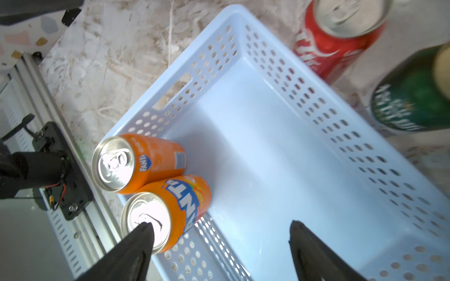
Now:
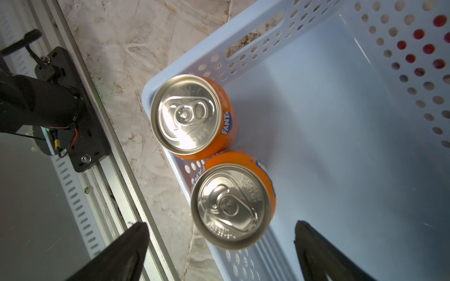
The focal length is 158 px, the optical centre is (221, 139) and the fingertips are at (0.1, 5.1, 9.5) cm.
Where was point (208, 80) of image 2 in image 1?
[127, 136]
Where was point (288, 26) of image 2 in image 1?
[200, 77]
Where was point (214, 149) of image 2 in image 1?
[139, 183]
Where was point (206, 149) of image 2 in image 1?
[129, 185]
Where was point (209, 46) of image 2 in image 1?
[139, 107]
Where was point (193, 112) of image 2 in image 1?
[118, 160]
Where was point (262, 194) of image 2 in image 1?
[167, 209]
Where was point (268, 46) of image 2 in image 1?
[194, 93]
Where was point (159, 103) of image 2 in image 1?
[98, 159]
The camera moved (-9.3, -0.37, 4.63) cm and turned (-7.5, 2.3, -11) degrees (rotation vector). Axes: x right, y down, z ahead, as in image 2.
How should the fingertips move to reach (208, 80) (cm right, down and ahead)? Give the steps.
Match in image 1: (127, 136)
Lens distortion: small
Corrected for the turn = (127, 136) rotated by (7.5, -2.3, 11) degrees = (121, 95)
Shift in x = 121 - 208 = -87 px
Pixels from centre = 121 - 221 = -100 px
Depth = (focal length · move right - pixels from centre · move ahead) / shift = (158 · (-9.3) - (-100) · 4.63) / (-87) = (-1469.4 - (-463)) / (-87) = -1006.4 / (-87) = 11.6 cm
Right of the camera ≈ -1.0 cm
Down from the camera ≈ -4.1 cm
Offset = (right, down, depth) - fingertips = (-1.0, -4.1, 11.6) - (0.1, 5.1, 9.5) = (-1.1, -9.2, 2.1) cm
Between the fingers? no
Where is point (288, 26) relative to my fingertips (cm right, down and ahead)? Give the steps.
Match in image 1: (200, 77)
Lens distortion: small
Corrected for the turn = (200, 77) rotated by (7.5, -2.3, 11) degrees = (207, 48)
Shift in x = 207 - 288 = -81 px
Pixels from centre = 207 - 221 = -14 px
Depth = (focal length · move right - pixels from centre · move ahead) / shift = (158 · (-9.3) - (-14) · 4.63) / (-81) = (-1469.4 - (-64.82)) / (-81) = -1404.58 / (-81) = 17.3 cm
Right of the camera ≈ 7.4 cm
Down from the camera ≈ -11.6 cm
Offset = (right, down, depth) - fingertips = (7.4, -11.6, 17.3) - (0.1, 5.1, 9.5) = (7.3, -16.7, 7.8) cm
Between the fingers? no
